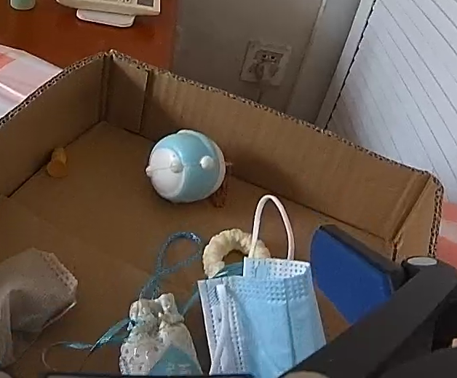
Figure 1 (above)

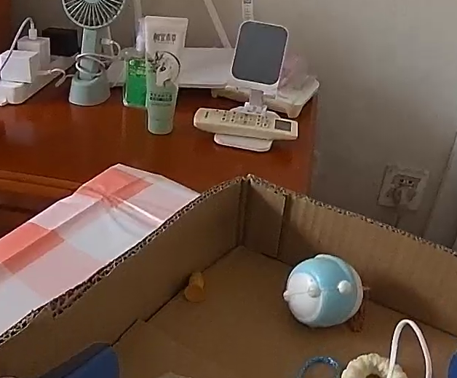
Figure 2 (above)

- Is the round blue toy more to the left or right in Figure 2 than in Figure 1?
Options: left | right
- right
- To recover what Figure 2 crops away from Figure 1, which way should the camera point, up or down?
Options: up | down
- down
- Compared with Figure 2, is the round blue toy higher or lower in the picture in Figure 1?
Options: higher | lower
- higher
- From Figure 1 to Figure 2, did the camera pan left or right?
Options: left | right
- left
